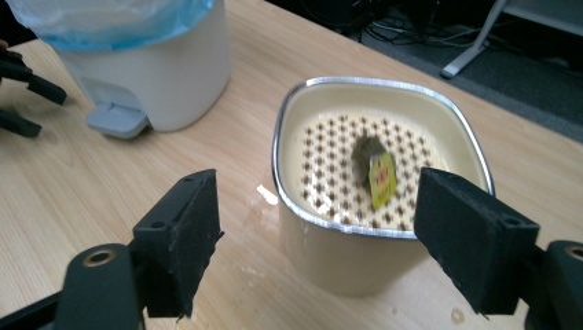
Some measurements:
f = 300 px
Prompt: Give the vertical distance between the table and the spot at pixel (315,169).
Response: 10.8 centimetres

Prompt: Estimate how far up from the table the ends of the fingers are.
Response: 18.7 centimetres

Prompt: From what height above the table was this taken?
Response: 27.9 centimetres

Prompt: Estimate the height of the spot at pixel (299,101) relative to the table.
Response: 12.7 centimetres

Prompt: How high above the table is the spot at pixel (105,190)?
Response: 0.0 centimetres

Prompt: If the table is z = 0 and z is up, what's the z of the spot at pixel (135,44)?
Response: 12.8 centimetres

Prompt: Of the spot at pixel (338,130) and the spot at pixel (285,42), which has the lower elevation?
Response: the spot at pixel (285,42)

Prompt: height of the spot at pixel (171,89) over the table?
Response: 6.4 centimetres

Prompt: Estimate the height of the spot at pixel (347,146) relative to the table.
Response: 10.7 centimetres

